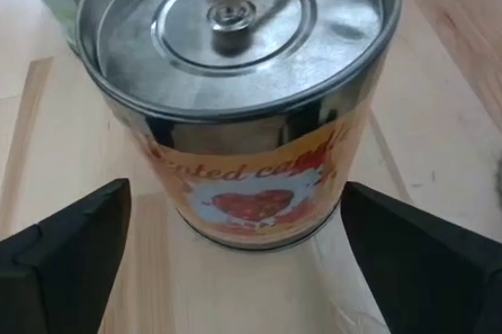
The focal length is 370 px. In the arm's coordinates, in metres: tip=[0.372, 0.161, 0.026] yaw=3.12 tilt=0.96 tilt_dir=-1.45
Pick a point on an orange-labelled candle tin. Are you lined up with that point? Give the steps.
Orange-labelled candle tin: pixel (239, 75)
Spot straight below the gripper: (241, 197)
Offset right in the picture ~ 0.006 m
Offset up in the picture ~ 0.001 m
Picture right, in the arm's axes = (cos(yaw), sin(yaw)) = (cos(3.12), sin(3.12)) = (-1.000, 0.022)
Picture up, in the arm's axes = (-sin(yaw), cos(yaw)) = (-0.022, -1.000)
Move = offset right * picture right + offset up * picture up = 0.006 * (-1.000, 0.022) + 0.001 * (-0.022, -1.000) = (-0.006, -0.001) m
Target = tip + move = (0.372, 0.161) + (-0.006, -0.001) = (0.366, 0.160) m
Length of the move = sqrt((-0.006)**2 + (-0.001)**2) = 0.006 m
Lined up (within 0.02 m)? 0.006 < 0.02, so yes
